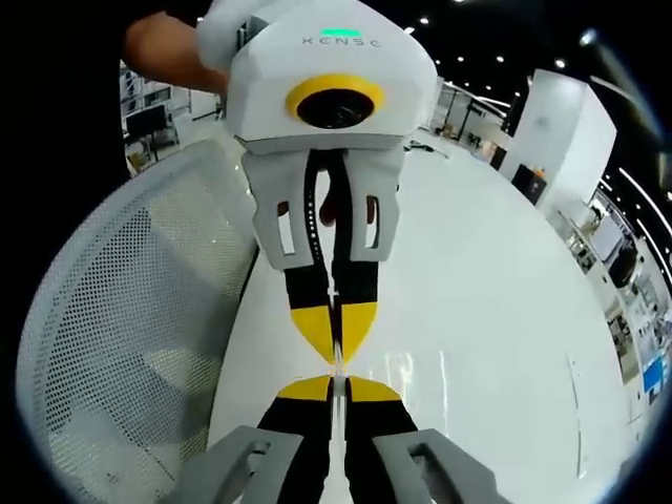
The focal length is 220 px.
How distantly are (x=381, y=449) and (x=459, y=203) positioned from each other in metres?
0.629

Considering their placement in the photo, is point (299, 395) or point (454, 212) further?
point (454, 212)

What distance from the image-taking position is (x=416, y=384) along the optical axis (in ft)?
0.666

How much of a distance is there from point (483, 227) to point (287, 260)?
541 mm

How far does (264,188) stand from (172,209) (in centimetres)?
15.2

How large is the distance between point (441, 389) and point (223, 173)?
0.383m

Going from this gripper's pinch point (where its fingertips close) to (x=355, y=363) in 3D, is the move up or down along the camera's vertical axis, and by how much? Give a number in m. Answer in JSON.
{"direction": "down", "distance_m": 0.039}

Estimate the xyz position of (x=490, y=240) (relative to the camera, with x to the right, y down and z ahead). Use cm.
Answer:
(36.6, -7.1, 43.3)

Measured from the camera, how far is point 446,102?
416.5 cm

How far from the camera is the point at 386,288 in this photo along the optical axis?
28.5 cm

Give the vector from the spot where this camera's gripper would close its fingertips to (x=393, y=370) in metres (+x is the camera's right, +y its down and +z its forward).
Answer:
(0.048, 0.049, 0.085)

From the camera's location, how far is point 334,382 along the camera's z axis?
0.370 ft

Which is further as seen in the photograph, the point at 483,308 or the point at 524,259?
the point at 524,259

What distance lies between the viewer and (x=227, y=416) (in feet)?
0.497

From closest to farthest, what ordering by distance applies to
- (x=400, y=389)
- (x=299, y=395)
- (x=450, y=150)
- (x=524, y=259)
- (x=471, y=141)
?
(x=299, y=395) → (x=400, y=389) → (x=524, y=259) → (x=450, y=150) → (x=471, y=141)

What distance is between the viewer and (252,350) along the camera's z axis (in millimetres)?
202

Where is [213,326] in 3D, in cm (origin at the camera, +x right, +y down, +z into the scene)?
(-13.3, 6.0, 20.8)

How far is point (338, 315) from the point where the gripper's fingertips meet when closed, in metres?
0.031

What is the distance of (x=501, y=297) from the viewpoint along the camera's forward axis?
31.3cm

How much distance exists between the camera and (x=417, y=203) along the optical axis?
0.465 m

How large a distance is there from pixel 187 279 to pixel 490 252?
53.5 cm

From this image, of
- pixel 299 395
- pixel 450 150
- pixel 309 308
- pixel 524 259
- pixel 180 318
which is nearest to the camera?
pixel 299 395

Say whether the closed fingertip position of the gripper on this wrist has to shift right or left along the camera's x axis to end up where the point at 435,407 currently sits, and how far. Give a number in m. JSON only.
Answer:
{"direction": "right", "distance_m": 0.093}

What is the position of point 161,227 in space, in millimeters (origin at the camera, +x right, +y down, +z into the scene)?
(-175, -43, 166)

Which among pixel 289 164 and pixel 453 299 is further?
pixel 453 299

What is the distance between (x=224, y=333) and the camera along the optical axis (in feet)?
0.700

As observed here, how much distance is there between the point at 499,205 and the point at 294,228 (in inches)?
33.28
